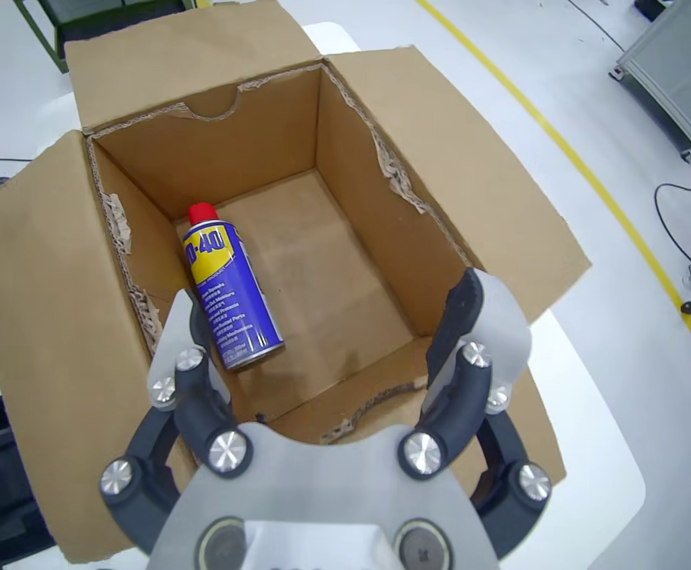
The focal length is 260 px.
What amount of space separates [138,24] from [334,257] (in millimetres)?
326

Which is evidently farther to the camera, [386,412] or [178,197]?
[178,197]

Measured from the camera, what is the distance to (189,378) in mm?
77

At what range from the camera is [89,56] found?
22.0 cm

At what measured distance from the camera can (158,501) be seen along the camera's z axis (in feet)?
0.202

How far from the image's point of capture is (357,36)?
4.737 ft

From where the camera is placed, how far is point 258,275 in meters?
0.333

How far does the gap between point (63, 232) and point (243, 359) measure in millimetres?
170

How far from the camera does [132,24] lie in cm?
106.9

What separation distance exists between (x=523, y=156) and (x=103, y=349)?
180.2cm

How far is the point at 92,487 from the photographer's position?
0.142 meters

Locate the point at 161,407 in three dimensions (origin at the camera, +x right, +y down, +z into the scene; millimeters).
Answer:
(-53, 40, 78)

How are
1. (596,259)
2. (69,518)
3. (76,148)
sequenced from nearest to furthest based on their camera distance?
(69,518) < (76,148) < (596,259)

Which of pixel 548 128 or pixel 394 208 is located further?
pixel 548 128

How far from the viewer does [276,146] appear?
31.6 cm

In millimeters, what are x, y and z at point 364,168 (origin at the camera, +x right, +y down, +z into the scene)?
(32, -114, 269)

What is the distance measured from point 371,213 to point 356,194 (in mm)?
34

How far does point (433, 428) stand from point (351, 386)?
213mm

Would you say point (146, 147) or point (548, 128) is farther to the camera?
point (548, 128)

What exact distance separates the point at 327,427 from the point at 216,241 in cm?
21.2

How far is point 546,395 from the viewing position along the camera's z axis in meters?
0.330

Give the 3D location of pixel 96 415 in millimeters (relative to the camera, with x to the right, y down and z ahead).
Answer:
(-145, 85, 150)

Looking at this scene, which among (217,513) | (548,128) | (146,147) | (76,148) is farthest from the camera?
(548,128)
